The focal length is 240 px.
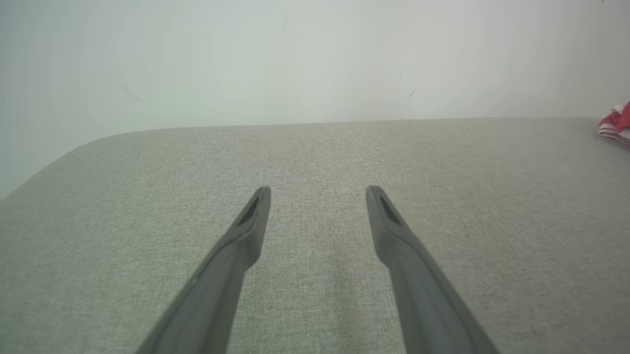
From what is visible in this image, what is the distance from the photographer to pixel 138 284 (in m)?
0.15

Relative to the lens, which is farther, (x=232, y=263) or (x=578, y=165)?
(x=578, y=165)

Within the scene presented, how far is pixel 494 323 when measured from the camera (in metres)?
0.13

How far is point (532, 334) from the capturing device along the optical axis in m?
0.13

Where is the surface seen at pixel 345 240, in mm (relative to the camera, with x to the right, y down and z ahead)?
(23, 40, 177)

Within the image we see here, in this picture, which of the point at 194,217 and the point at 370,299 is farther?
the point at 194,217

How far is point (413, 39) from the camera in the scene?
18.28 inches

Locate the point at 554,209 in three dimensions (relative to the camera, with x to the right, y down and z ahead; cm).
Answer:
(21.4, 2.0, 20.2)

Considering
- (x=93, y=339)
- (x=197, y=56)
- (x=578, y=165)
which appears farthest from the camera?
(x=197, y=56)

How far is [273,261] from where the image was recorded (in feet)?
0.54

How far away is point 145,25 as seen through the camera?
409 mm

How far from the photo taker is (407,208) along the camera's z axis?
0.20 meters

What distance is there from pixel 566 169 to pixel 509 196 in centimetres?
11.1

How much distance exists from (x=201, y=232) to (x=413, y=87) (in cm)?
52.0

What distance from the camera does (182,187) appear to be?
0.23 m

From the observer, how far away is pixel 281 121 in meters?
0.53

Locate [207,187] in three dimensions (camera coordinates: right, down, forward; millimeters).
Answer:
(-106, 0, 231)

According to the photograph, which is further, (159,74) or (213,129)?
(159,74)

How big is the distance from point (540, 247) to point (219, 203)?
262 millimetres

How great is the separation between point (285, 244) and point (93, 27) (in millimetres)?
552

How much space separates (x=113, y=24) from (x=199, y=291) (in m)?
0.57

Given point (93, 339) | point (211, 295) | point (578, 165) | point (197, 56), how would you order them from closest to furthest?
1. point (211, 295)
2. point (93, 339)
3. point (578, 165)
4. point (197, 56)

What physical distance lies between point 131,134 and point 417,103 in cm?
57.0
